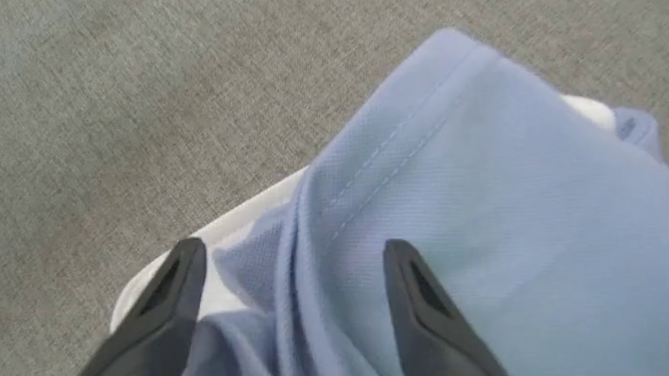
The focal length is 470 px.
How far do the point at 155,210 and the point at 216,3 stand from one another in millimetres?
85

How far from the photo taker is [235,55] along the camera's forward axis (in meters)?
0.172

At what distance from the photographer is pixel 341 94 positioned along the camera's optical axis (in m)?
0.167

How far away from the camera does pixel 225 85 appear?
0.168m

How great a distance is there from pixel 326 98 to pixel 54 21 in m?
0.119

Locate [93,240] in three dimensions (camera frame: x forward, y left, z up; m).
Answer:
(0.156, 0.084, -0.018)

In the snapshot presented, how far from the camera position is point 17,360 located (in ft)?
0.487

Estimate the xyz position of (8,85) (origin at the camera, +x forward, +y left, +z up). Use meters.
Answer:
(0.174, 0.129, 0.041)

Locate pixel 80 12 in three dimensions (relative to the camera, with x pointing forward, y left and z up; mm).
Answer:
(182, 103, 72)

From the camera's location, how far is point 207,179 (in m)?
0.158

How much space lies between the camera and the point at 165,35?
0.176m

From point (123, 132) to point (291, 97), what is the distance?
63 millimetres

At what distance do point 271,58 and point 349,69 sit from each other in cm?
2.9

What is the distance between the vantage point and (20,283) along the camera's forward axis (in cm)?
15.5

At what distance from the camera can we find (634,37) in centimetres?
17.9

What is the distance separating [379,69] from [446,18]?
3.3 cm

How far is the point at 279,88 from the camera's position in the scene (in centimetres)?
16.7

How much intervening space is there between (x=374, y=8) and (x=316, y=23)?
0.022 m
